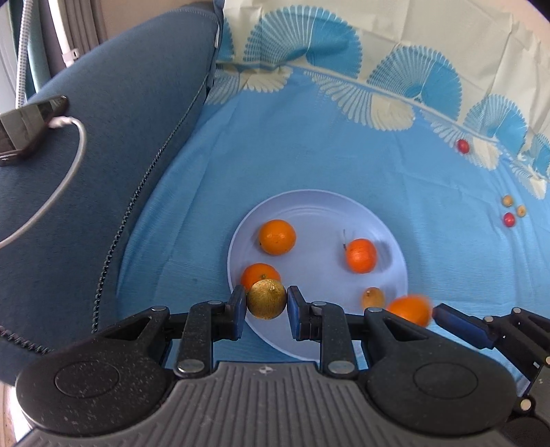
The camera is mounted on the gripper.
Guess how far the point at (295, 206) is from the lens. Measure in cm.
29.6 cm
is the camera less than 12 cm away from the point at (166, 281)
no
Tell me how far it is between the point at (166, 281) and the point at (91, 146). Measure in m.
0.154 m
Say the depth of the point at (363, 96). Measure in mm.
455 mm
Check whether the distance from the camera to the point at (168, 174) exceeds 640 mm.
no
